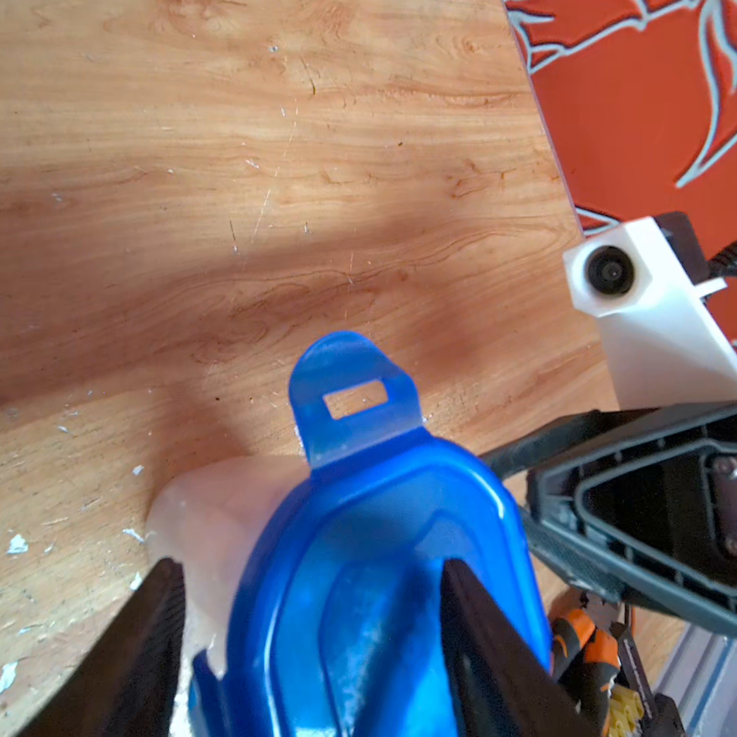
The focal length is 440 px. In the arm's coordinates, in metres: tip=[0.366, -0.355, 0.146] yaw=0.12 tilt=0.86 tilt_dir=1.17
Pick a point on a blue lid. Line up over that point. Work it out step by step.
Blue lid: pixel (399, 502)
Spot straight below the gripper: (317, 581)
Error right in the picture ≈ 0.013 m
Error up in the picture ≈ 0.016 m
Picture right, in the arm's axes = (cos(yaw), sin(yaw)) = (cos(0.12), sin(0.12)) = (0.993, 0.120)
Picture up, in the arm's axes = (-sin(yaw), cos(yaw)) = (-0.120, 0.993)
Move = error right * picture right + error up * picture up = 0.013 * (0.993, 0.120) + 0.016 * (-0.120, 0.993) = (0.011, 0.017) m
Target = tip + move = (0.366, -0.355) + (0.011, 0.017) = (0.377, -0.338) m
Length of the move = sqrt(0.011^2 + 0.017^2) = 0.02025 m
Already lined up (within 0.02 m)? 0.02025 >= 0.02, so no
